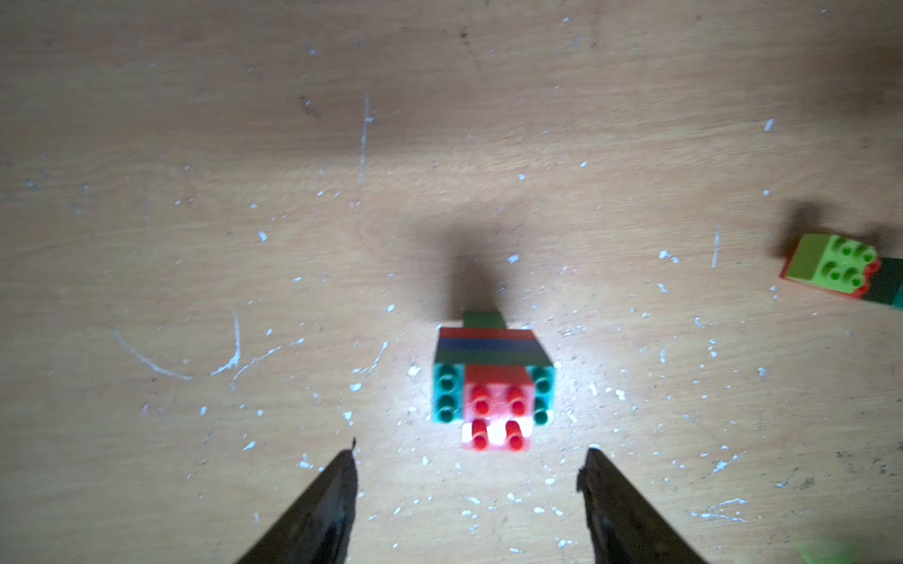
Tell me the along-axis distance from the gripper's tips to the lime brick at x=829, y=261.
5.4 in or so.
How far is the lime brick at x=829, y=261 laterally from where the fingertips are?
10.1 in right, approximately.
